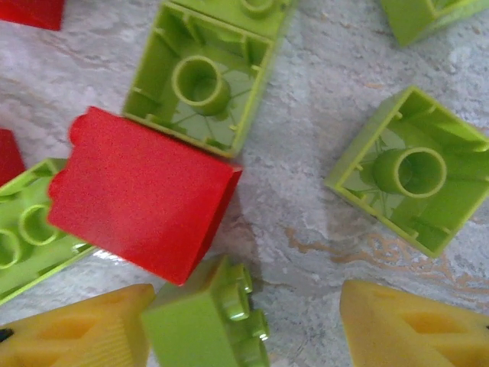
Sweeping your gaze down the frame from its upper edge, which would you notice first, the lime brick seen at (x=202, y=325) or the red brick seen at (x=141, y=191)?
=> the red brick
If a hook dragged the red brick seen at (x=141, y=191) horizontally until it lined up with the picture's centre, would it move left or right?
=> right
